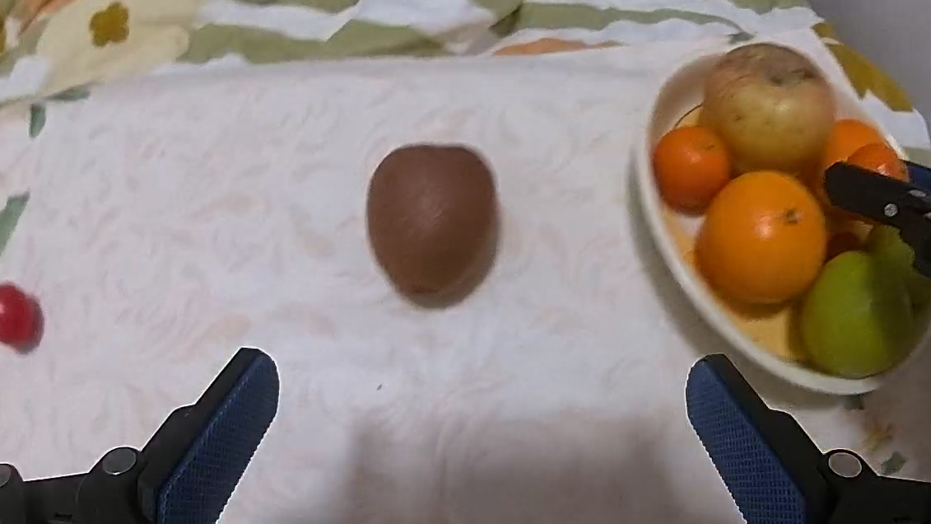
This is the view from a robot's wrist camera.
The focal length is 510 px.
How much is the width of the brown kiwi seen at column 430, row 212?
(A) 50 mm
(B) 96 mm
(A)
